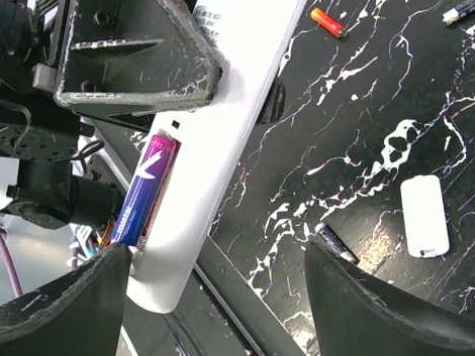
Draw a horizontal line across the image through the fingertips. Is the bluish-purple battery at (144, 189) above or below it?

above

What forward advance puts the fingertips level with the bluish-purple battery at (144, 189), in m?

0.015 m

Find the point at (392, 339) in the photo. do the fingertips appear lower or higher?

higher

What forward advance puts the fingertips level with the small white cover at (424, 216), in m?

0.096 m

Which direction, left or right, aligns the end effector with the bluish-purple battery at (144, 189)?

left

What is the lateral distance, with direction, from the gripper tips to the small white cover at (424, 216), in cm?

15.0 cm to the right

